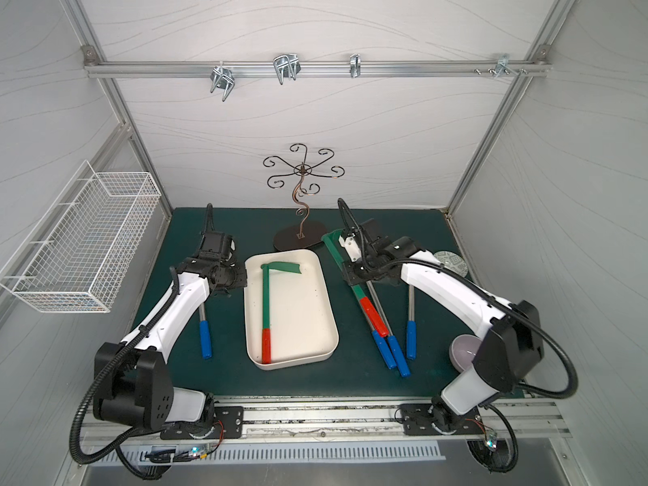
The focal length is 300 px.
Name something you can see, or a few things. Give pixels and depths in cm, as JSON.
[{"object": "white wire basket", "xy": [105, 217], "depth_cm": 77.7}, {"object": "metal jewelry tree stand", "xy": [301, 169], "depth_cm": 90.9}]
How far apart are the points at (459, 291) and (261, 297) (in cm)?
62.2
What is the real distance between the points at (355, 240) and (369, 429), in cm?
48.1
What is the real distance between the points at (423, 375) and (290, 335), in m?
0.388
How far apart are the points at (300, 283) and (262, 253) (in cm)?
16.7
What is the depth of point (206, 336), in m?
0.878
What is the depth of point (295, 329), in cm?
91.0
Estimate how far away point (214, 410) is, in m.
0.697
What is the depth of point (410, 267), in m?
0.566
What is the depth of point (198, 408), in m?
0.631
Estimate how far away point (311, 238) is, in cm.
112.5
